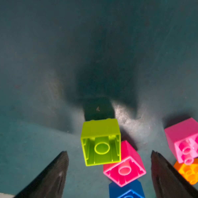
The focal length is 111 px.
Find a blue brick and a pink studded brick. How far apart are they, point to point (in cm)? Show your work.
Blue brick: at (126, 190), depth ≈ 12.0 cm
Pink studded brick: at (188, 137), depth ≈ 10.2 cm
Difference across the image ≈ 8.1 cm
Depth difference = 12.0 - 10.2 = 1.8 cm
Total distance = sqrt(difference across the image^2 + depth difference^2) = sqrt(8.1^2 + 1.8^2) = 8.3 cm
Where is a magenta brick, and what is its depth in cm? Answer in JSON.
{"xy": [125, 167], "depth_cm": 11.2}
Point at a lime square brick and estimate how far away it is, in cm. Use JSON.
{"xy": [101, 142], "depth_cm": 8.9}
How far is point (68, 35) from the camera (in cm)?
7.7
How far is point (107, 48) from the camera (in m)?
0.083
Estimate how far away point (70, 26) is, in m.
0.076
